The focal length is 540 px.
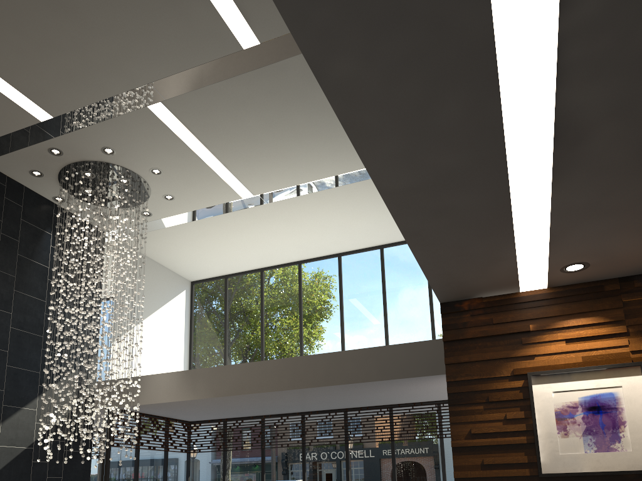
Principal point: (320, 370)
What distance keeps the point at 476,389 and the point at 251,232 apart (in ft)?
22.0

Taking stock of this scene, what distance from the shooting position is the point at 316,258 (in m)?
11.0

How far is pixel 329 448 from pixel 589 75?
8560 millimetres

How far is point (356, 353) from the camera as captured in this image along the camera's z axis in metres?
7.77

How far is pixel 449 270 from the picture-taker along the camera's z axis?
12.3ft

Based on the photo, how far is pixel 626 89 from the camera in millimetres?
2055

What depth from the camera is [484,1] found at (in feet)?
5.46

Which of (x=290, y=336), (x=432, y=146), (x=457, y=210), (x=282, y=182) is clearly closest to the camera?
(x=432, y=146)

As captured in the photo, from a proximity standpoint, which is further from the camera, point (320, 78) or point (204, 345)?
point (204, 345)

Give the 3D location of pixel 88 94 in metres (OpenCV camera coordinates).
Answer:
(-2.72, -3.23, 6.32)

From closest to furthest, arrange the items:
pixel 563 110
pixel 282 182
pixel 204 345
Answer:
pixel 563 110, pixel 282 182, pixel 204 345

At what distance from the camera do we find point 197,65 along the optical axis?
5.95m

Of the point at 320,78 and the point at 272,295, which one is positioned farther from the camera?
the point at 272,295

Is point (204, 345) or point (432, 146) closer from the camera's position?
point (432, 146)

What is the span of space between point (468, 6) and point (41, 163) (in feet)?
24.9

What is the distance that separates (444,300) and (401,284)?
235 inches

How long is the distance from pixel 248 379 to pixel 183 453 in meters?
3.60

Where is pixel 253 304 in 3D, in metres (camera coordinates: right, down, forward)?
(-1.41, -1.38, 11.34)

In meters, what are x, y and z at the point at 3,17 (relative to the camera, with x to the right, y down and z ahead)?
(-3.11, -3.45, 5.29)

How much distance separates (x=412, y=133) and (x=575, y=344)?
239 cm

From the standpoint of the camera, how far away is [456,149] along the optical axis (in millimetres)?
2397

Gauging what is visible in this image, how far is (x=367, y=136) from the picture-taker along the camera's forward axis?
2.29m

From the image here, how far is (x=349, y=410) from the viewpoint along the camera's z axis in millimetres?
10020
